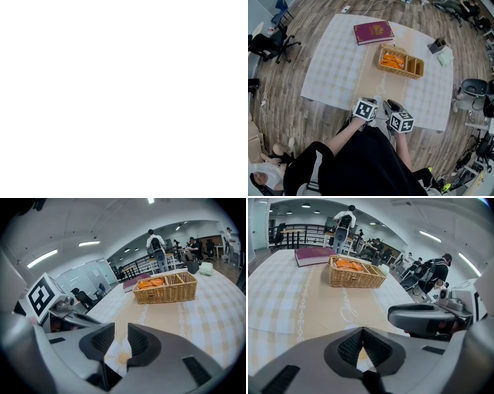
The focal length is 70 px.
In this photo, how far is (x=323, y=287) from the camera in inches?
9.25

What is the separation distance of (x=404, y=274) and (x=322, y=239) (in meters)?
5.194

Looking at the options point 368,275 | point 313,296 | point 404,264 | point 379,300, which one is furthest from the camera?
point 404,264

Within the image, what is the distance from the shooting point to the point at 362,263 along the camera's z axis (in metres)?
0.366

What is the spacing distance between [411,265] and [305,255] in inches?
199.20

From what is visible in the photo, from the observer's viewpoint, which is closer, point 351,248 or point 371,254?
point 371,254

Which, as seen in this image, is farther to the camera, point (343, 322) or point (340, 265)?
point (340, 265)

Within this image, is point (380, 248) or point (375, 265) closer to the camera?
point (375, 265)

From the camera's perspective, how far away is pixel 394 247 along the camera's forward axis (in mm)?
4289

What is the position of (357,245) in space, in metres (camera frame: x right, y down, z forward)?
(-0.670, -2.803, 3.148)

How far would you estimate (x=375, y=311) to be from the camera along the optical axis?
0.955ft

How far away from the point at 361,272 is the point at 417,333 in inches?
10.60

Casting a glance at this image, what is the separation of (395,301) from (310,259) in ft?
1.873

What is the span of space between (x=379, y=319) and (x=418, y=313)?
0.665 ft

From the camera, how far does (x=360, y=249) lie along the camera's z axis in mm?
3116

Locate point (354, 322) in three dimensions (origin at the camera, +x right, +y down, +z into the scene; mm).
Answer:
(-53, 90, 212)

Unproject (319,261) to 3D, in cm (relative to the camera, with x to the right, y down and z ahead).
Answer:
(-30.5, -21.1, 30.7)

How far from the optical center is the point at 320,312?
0.563 ft

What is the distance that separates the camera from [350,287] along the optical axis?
0.313 m

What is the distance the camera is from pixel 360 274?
28.2cm

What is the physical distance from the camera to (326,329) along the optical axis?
15.3 cm

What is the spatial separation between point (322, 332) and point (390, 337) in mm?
178

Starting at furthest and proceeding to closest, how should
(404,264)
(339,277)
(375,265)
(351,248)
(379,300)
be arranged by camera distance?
(404,264)
(351,248)
(375,265)
(379,300)
(339,277)
